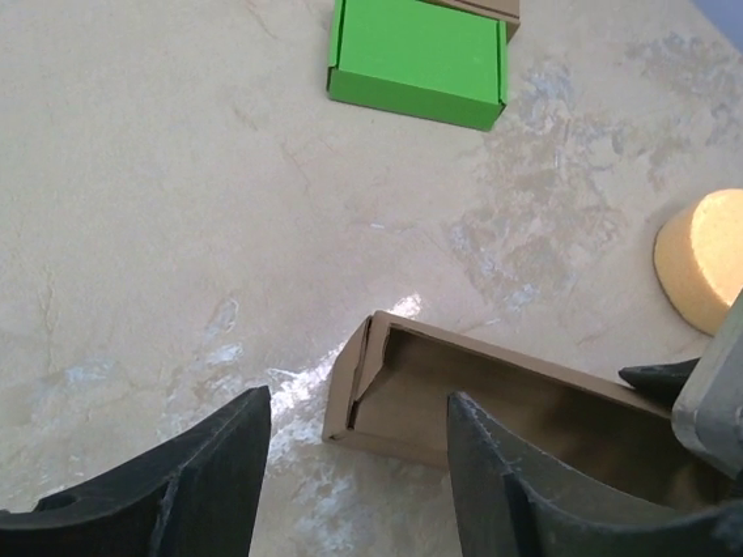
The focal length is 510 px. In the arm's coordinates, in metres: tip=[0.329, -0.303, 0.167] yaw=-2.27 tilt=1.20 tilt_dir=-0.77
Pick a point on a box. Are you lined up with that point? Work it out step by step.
Box: at (412, 58)
Where the gripper would land if it went straight down: (312, 452)
Error right in the image ≈ 0.053 m
Error up in the image ≈ 0.268 m
Image right, in the arm's axes = (cos(yaw), sin(yaw)) = (cos(-2.27), sin(-2.27)) = (-0.644, -0.765)
Image up, in the arm's axes = (-sin(yaw), cos(yaw)) = (0.765, -0.644)
Move = error right × image right + error up × image up = 0.053 × (-0.644, -0.765) + 0.268 × (0.765, -0.644) = (0.171, -0.213) m
New position = tip + move = (0.329, -0.303) + (0.171, -0.213) = (0.500, -0.516) m
Distance to move = √(0.171² + (-0.213)²) = 0.273 m
Lined up (within 0.02 m)? 0.273 ≥ 0.02, so no
